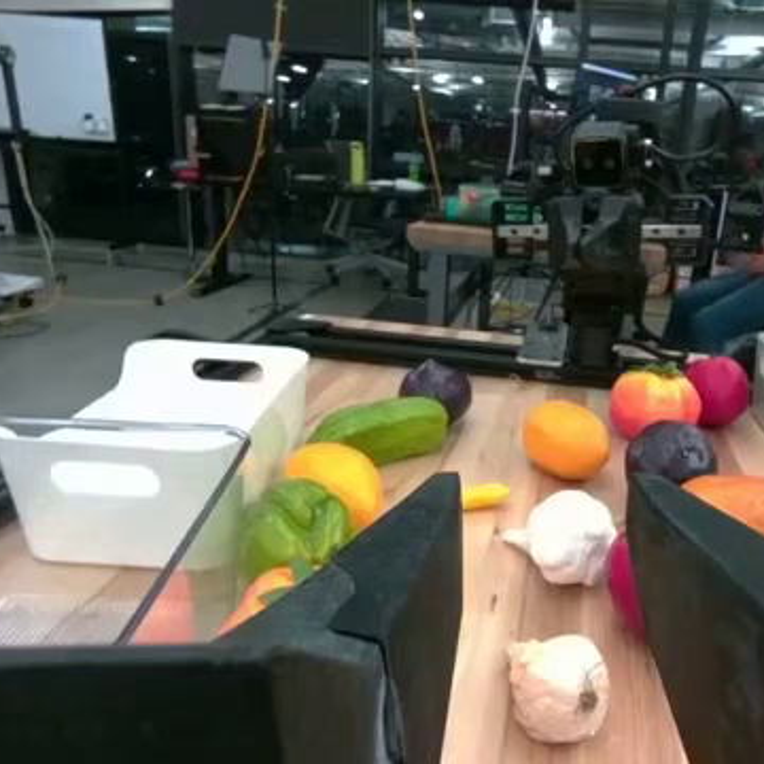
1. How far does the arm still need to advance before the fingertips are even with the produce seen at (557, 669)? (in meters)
0.141
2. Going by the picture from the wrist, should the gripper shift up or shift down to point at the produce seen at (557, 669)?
down
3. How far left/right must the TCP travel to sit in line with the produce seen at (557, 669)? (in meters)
right 0.022
